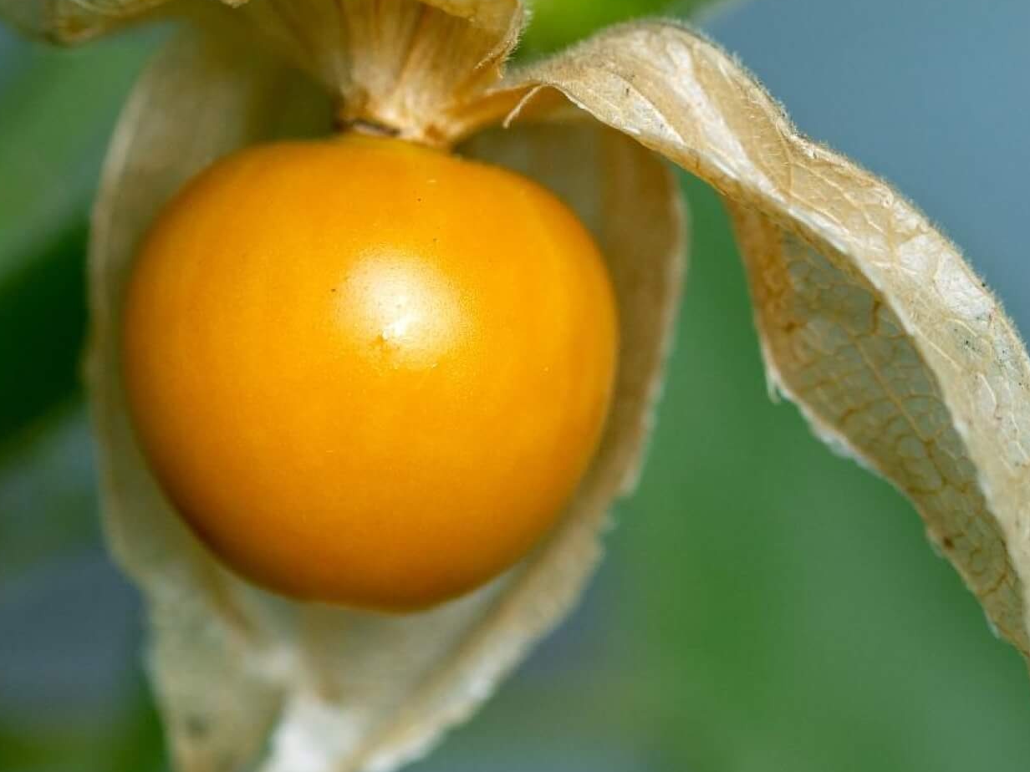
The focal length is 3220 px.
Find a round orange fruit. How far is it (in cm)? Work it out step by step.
Location: (368, 364)
Opposite edges: (123, 316), (604, 412)
Size in pixels = √((604 − 123)² + (412 − 316)²) = 490 px
Actual size ≈ 1.8 cm
Depth = focal length × actual size ÷ size in pixels = 3220 × 1.8 ÷ 490 = 11.8 cm
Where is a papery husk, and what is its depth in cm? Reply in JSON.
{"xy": [326, 648], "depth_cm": 13.3}
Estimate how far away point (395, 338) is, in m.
0.114
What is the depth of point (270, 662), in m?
0.133
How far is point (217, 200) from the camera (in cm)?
11.6
